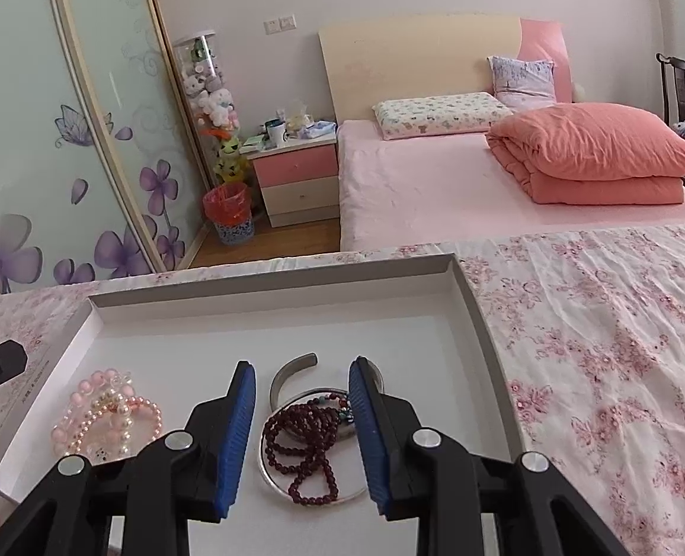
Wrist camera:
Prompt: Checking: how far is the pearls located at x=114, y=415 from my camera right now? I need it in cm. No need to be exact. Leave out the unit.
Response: 19

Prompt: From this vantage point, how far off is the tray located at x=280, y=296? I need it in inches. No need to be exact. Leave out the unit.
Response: 11

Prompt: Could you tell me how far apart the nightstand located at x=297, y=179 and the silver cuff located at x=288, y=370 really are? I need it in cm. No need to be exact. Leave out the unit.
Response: 173

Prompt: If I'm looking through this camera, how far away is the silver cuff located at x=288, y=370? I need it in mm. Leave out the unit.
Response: 220

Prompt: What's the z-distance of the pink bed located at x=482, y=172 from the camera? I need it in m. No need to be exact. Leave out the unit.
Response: 1.18

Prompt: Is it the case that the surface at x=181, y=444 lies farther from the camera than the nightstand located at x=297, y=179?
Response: No

